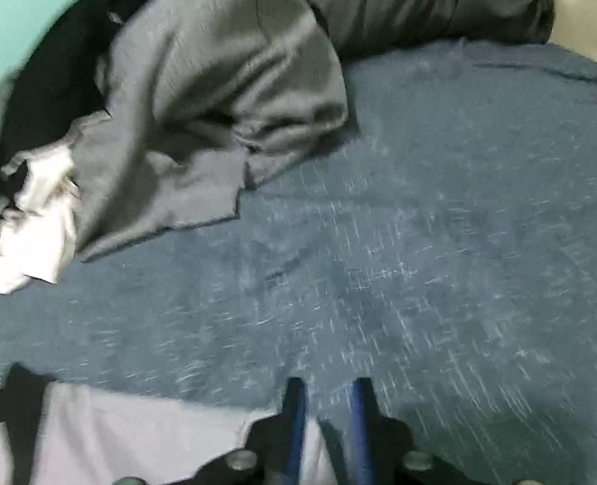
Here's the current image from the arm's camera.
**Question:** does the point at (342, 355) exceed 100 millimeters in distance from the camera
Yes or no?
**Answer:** Yes

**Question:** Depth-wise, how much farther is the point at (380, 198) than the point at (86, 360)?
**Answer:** 60 millimeters

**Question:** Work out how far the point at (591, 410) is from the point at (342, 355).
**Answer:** 149 millimeters

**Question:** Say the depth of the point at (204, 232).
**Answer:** 304 millimeters

